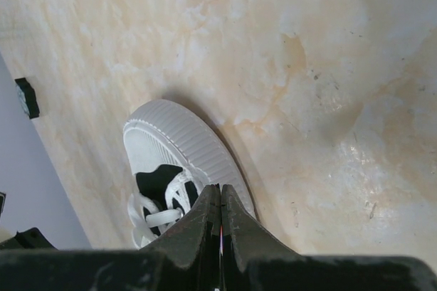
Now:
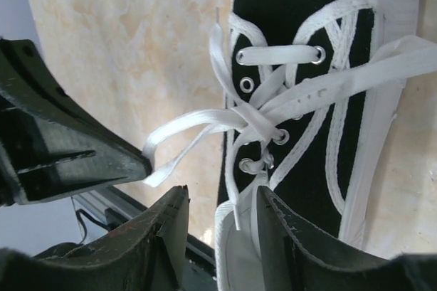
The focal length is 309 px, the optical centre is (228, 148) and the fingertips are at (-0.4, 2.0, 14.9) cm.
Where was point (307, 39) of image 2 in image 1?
[171, 205]
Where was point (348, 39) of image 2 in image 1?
[186, 201]
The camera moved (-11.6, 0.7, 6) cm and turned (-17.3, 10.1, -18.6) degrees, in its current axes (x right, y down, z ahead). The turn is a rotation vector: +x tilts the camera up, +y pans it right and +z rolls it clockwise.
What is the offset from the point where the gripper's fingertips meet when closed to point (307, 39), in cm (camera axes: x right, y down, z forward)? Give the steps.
Match in image 1: (171, 205)
Lens distortion: small
With the camera's turn undone = (171, 205) rotated by (17.3, -10.1, 18.6) degrees = (112, 81)
Shift in x = 112 − 307 = -195 px
Pixels from centre = 112 − 228 = -116 px
Depth = (focal length × move right − pixels from centre × move ahead) / shift = (309 × (-11.6) − (-116) × 6) / (-195) = (-3584.4 − (-696)) / (-195) = -2888.4 / (-195) = 14.8 cm
Right of the camera = (x − centre x) × depth / focal length = (307 − 228) × 14.8 / 309 = 3.8 cm
Down from the camera = (y − centre y) × depth / focal length = (39 − 148) × 14.8 / 309 = -5.2 cm
Offset = (right, down, depth) − fingertips = (3.8, -5.2, 14.8) − (-0.4, 2.0, 14.9) = (4.2, -7.2, -0.1) cm
Between the fingers? no
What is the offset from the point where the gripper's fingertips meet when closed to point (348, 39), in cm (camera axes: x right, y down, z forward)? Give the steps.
Match in image 1: (186, 201)
Lens distortion: small
With the camera's turn undone = (186, 201) rotated by (17.3, -10.1, 18.6) degrees = (129, 82)
Shift in x = 129 − 348 = -219 px
Pixels from centre = 129 − 228 = -99 px
Depth = (focal length × move right − pixels from centre × move ahead) / shift = (309 × (-11.6) − (-99) × 6) / (-219) = (-3584.4 − (-594)) / (-219) = -2990.4 / (-219) = 13.7 cm
Right of the camera = (x − centre x) × depth / focal length = (348 − 228) × 13.7 / 309 = 5.3 cm
Down from the camera = (y − centre y) × depth / focal length = (39 − 148) × 13.7 / 309 = -4.8 cm
Offset = (right, down, depth) − fingertips = (5.3, -4.8, 13.7) − (-0.4, 2.0, 14.9) = (5.7, -6.8, -1.2) cm
Between the fingers? no
